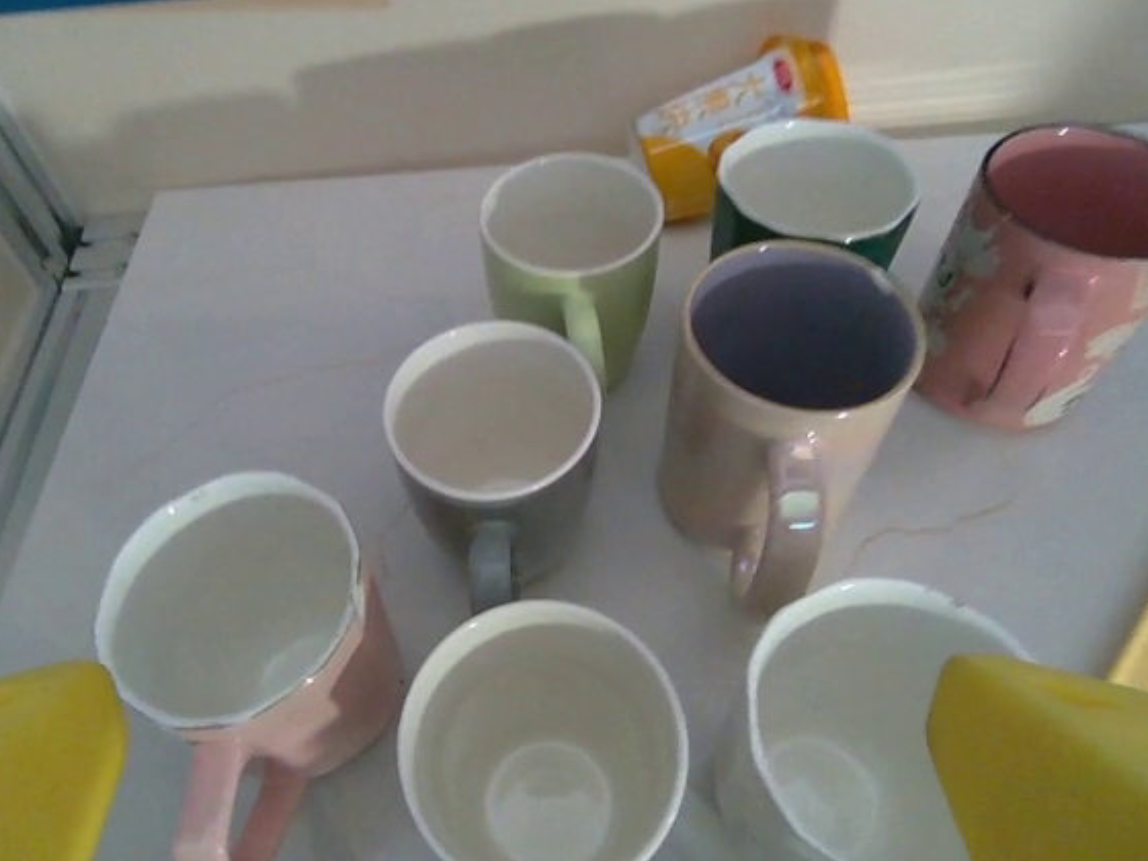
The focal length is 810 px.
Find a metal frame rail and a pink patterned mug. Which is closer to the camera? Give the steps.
Metal frame rail: pixel (31, 408), depth ≈ 47.3 cm
Pink patterned mug: pixel (1064, 267), depth ≈ 30.6 cm
Compare the depths: 30.6 < 47.3
Closer to the camera: pink patterned mug
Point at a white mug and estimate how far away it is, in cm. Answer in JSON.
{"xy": [544, 751], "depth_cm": 31.7}
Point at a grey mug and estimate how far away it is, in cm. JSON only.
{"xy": [493, 433], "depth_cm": 32.7}
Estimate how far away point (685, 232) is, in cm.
49.5
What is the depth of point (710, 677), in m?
0.331
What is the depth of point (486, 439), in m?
0.328
